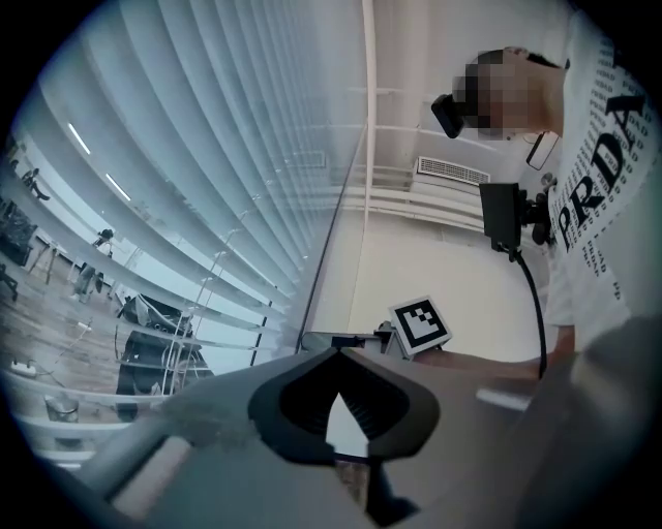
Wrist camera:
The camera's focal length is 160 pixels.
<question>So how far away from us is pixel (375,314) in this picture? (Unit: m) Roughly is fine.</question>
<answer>1.5 meters</answer>
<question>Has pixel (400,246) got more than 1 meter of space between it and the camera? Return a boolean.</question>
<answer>true</answer>
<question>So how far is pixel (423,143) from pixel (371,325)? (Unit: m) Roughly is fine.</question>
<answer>2.1 meters</answer>
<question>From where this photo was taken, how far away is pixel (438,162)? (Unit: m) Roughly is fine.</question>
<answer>1.3 meters</answer>
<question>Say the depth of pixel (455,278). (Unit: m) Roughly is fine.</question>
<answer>1.6 meters</answer>
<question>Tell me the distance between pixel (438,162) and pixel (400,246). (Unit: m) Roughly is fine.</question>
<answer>1.1 meters</answer>
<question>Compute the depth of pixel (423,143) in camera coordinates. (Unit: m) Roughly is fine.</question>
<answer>1.4 meters</answer>
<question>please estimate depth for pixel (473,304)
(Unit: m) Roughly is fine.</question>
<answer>1.4 meters</answer>
